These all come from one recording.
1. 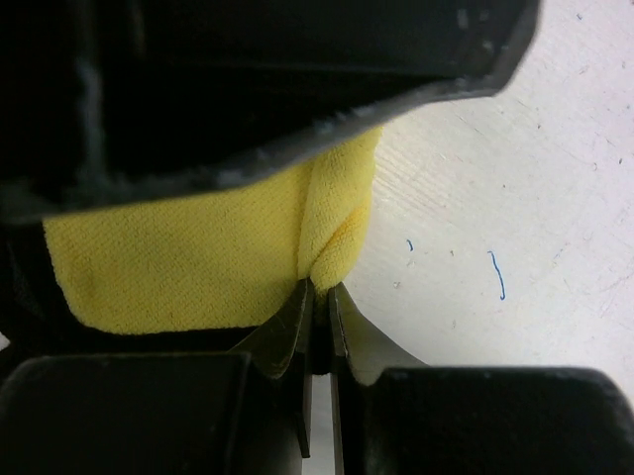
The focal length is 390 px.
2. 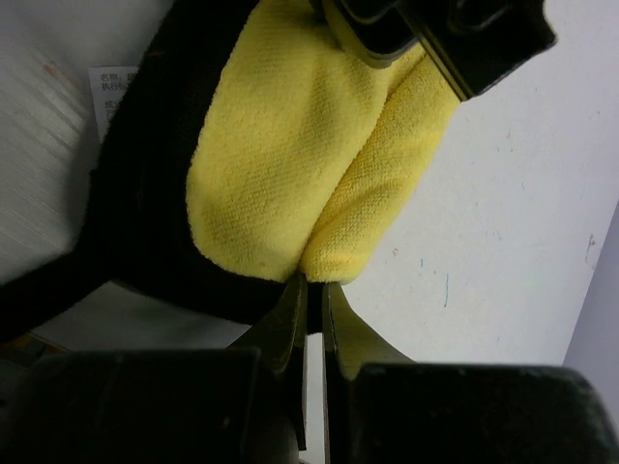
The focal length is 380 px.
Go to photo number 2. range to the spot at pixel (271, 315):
10.0 cm
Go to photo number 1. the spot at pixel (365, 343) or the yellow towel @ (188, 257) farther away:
the yellow towel @ (188, 257)
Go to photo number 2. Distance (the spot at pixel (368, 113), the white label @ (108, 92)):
9.1 cm
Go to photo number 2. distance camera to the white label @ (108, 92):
10.2 cm
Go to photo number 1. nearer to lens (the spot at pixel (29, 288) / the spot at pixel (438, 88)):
the spot at pixel (438, 88)
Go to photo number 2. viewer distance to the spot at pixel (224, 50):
12.5 cm
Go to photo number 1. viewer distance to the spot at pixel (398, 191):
16.1 cm
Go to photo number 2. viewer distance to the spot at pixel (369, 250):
15.5 cm
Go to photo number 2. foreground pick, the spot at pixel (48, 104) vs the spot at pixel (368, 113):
the spot at pixel (48, 104)
